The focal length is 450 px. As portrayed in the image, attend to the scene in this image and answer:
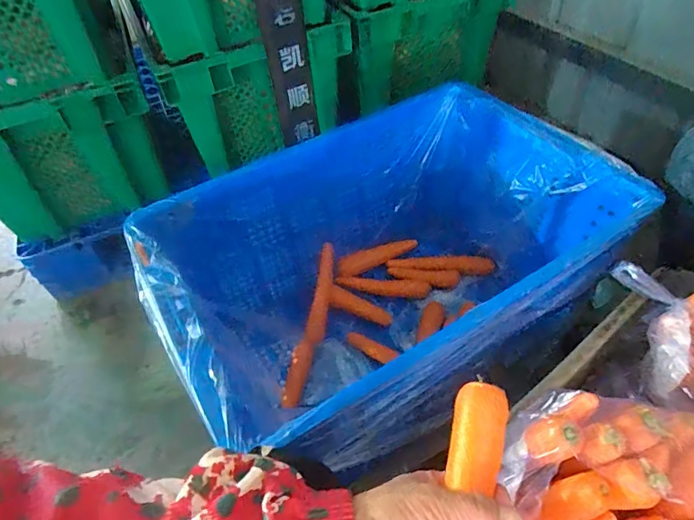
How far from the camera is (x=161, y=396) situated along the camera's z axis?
2.881 feet

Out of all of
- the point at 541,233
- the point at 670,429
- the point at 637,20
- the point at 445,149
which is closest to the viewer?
the point at 670,429

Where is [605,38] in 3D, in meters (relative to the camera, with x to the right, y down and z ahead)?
(0.525, -0.452, 0.923)

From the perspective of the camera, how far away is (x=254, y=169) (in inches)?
26.00

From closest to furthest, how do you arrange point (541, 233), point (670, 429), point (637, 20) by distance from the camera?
point (670, 429), point (541, 233), point (637, 20)

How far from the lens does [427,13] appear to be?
0.84 m

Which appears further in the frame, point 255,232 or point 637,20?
point 637,20

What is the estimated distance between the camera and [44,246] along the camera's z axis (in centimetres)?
90.6

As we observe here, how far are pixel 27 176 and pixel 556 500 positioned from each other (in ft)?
2.98

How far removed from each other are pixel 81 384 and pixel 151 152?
0.51 m

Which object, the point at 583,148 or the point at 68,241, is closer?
the point at 583,148

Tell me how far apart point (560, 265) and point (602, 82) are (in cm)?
73.7

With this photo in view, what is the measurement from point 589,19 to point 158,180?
99.7cm

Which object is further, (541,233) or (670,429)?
(541,233)

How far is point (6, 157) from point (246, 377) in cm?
53.6

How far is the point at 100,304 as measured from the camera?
3.277ft

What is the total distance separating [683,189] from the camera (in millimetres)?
522

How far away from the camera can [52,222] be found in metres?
0.88

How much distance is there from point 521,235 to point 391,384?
0.41m

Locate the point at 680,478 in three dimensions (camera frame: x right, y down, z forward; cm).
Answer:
(28.1, 18.5, 38.3)

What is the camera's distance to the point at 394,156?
75.9 centimetres

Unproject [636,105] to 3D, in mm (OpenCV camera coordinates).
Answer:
(615, -329, 965)

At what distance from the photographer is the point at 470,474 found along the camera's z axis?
0.27 metres
